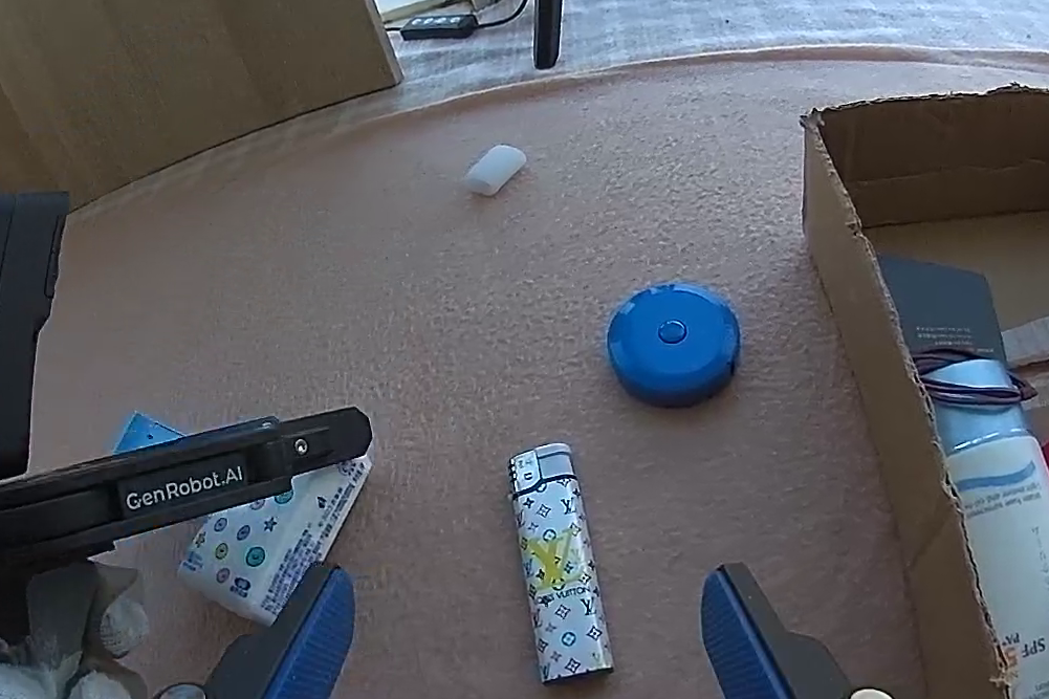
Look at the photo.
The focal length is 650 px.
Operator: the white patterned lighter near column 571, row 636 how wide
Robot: 2cm
